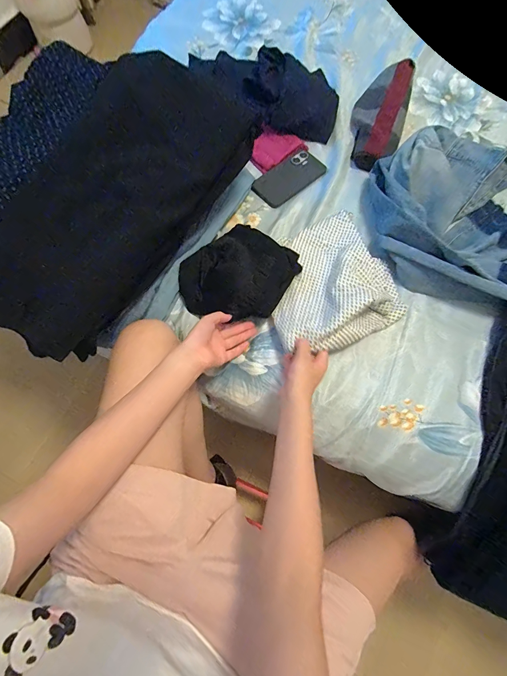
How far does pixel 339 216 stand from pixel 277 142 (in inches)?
9.39

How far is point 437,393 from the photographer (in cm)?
52.8

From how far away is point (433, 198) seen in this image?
0.602 metres

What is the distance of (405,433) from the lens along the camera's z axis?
0.511 metres

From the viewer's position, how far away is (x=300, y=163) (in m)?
0.700

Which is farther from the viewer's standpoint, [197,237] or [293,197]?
[293,197]

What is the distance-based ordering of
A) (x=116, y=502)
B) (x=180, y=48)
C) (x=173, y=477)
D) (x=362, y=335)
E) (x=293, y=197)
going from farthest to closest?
1. (x=180, y=48)
2. (x=293, y=197)
3. (x=362, y=335)
4. (x=173, y=477)
5. (x=116, y=502)

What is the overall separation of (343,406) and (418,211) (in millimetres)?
371

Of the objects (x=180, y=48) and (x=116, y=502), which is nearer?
(x=116, y=502)

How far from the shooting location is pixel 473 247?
616 millimetres

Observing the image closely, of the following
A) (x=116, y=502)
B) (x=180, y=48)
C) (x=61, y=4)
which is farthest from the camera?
(x=61, y=4)

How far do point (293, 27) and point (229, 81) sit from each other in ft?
1.244

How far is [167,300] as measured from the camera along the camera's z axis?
0.558 meters

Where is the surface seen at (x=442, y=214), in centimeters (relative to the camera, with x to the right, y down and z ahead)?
(35.9, -23.5, 61.0)

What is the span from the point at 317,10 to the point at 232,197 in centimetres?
73.1

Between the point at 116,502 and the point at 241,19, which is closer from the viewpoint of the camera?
the point at 116,502

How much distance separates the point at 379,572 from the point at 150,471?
40.6 centimetres

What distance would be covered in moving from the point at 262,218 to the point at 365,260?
0.727ft

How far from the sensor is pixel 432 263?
57.0cm

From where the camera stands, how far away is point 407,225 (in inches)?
22.57

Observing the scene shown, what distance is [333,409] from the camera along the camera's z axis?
0.528 m

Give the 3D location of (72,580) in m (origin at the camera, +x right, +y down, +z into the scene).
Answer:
(-0.216, 0.289, 0.384)

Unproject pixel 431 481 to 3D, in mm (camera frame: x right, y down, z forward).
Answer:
(283, 228, 511)
